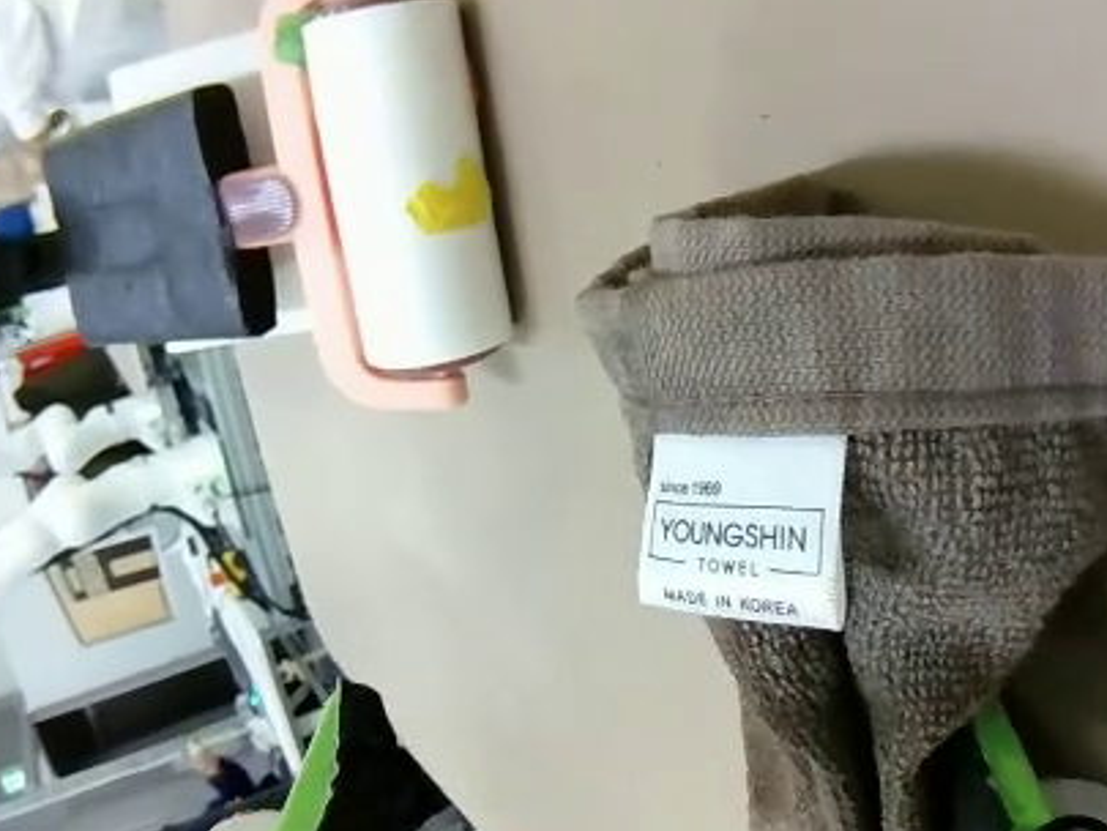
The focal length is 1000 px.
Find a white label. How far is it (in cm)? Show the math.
Pixel: (742, 520)
Opposite edges: (742, 438), (742, 619)
Span in the image = 619 - 438 = 181 px
Physical span ≈ 2.2 cm
Depth = focal length * physical span / span in the image = 1000 * 2.2 / 181 = 12.2 cm
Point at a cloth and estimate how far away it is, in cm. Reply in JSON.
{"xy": [996, 378], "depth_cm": 10.6}
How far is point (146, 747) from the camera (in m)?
4.718
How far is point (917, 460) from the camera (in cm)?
11.0
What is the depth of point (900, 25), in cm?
15.1
